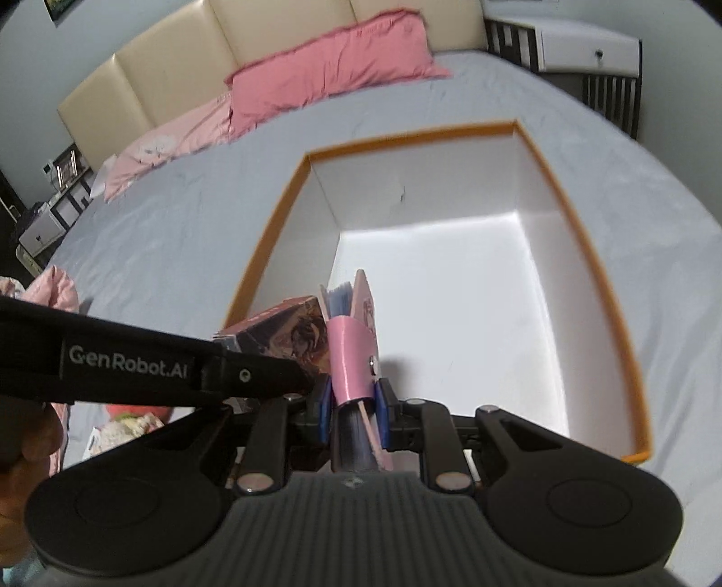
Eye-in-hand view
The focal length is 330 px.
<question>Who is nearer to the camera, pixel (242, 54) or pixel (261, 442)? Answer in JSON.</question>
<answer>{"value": "pixel (261, 442)"}</answer>
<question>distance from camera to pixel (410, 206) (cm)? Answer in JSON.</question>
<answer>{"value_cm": 34.5}</answer>
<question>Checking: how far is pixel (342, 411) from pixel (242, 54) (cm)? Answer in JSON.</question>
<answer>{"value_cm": 131.7}</answer>
